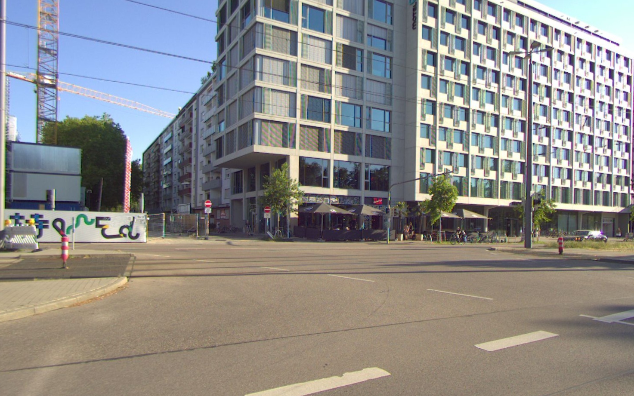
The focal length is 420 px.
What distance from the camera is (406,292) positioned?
26.9 feet

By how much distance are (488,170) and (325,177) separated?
24.1 m

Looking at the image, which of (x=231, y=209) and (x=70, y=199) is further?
(x=231, y=209)

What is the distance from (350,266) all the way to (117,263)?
6643 mm

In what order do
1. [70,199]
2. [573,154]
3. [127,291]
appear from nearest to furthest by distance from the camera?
1. [127,291]
2. [70,199]
3. [573,154]

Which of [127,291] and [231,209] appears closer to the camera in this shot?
[127,291]

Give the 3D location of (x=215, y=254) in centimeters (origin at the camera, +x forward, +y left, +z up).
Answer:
(1569, 378, -202)

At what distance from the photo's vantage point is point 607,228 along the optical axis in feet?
249

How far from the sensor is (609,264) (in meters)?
14.5

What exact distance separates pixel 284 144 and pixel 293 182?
5852mm

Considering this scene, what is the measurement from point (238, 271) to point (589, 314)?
7.54m

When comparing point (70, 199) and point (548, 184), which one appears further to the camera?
point (548, 184)

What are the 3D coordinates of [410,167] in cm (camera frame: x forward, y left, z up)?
(5009, -1104, 344)

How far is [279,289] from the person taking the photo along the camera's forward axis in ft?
26.5

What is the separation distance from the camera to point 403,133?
51.5 m

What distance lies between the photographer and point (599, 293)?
8506 millimetres

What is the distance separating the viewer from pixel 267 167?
4824 cm

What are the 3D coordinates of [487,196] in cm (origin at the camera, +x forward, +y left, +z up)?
(5609, -2254, 12)

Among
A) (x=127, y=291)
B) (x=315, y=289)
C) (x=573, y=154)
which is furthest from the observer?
(x=573, y=154)

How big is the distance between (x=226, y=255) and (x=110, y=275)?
268 inches

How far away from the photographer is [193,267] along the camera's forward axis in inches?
452

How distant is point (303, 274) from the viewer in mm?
10517

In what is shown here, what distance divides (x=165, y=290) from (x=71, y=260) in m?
6.64
